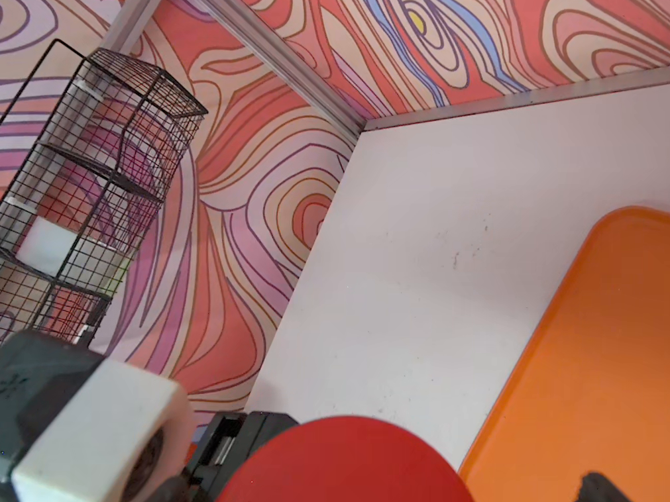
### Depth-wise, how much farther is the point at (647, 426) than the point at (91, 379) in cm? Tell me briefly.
The point at (647, 426) is farther by 20 centimeters.

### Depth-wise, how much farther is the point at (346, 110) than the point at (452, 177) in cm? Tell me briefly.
The point at (346, 110) is farther by 25 centimeters.

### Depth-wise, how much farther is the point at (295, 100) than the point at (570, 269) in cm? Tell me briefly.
The point at (295, 100) is farther by 41 centimeters.

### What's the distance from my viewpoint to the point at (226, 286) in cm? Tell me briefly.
Depth: 78 centimeters.

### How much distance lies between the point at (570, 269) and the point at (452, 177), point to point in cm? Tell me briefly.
The distance is about 23 centimeters.

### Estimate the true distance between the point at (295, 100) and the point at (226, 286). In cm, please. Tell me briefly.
approx 33 centimeters

